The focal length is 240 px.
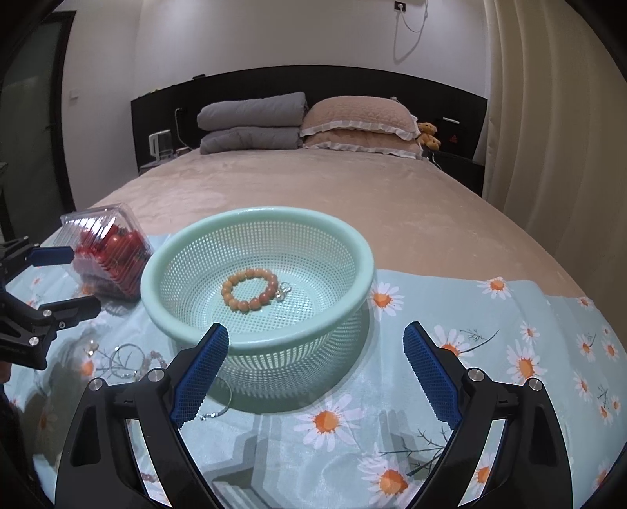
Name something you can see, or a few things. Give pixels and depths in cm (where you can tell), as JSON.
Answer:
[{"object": "bed", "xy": [313, 188], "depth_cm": 59.2}, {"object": "orange bead bracelet", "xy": [250, 292]}, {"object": "mint-green basket", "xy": [164, 255], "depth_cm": 20.6}]

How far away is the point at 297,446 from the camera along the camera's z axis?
137mm

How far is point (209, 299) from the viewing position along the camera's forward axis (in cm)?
25.8

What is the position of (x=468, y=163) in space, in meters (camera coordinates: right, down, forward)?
(1.047, -0.653, 1.277)

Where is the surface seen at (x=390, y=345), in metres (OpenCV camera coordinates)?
(0.073, 0.080, 0.208)

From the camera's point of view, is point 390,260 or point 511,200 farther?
point 511,200

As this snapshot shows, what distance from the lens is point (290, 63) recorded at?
1294 mm

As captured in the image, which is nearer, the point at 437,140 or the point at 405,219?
the point at 405,219

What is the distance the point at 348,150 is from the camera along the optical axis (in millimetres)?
1228

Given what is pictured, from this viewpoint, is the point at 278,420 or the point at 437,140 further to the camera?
the point at 437,140

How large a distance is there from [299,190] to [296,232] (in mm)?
308

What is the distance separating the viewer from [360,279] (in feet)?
0.579

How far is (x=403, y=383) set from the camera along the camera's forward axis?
6.95 inches

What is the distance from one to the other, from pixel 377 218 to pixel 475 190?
1.398 meters

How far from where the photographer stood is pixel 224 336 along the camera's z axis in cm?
10.5

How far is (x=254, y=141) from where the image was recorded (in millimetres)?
1199

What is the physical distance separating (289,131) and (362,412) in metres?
1.343

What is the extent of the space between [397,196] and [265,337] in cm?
54.0
